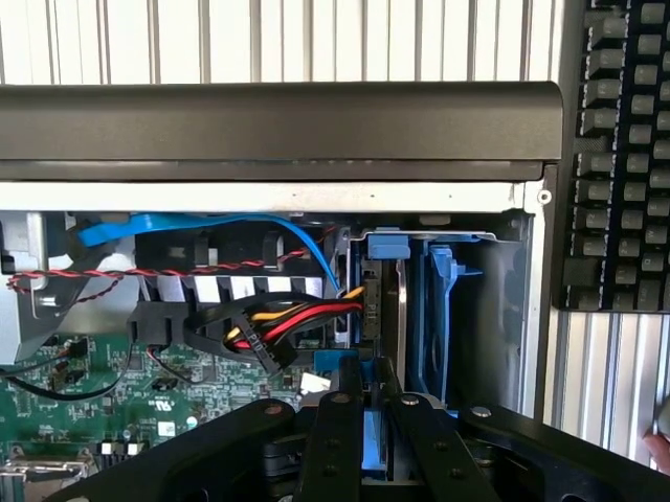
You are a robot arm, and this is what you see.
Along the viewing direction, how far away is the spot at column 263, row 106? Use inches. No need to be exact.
It's roughly 6 in from the lens.

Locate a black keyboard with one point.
column 619, row 158

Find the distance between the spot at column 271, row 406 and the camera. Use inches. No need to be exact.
Close to 4 in.

